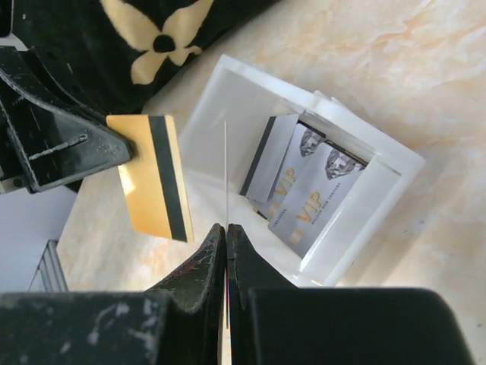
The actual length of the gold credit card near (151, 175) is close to 0.082 m.
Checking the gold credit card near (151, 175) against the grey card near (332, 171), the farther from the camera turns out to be the grey card.
